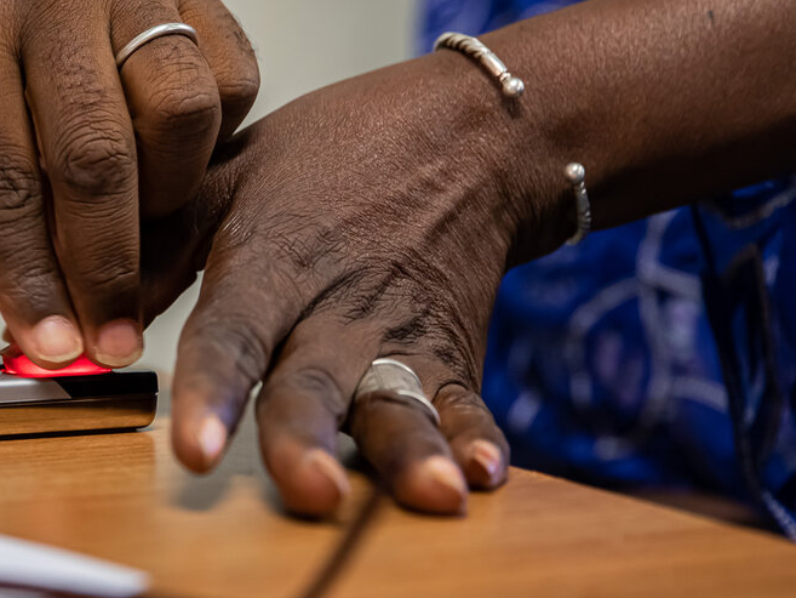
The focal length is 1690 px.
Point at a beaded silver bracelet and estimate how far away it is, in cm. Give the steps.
Location: (513, 92)
Opposite edges: (454, 32), (591, 223)
Span in pixels = sqrt((591 - 454)^2 + (223 - 32)^2) = 235 px
True span: about 6.0 cm
Distance from the camera = focal length * true span / span in pixels = 1690 * 6.0 / 235 = 43.1 cm
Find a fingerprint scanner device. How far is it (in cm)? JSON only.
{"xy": [18, 397], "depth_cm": 37.8}
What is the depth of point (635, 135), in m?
0.434
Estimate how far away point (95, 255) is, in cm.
38.9
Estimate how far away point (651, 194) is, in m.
0.447
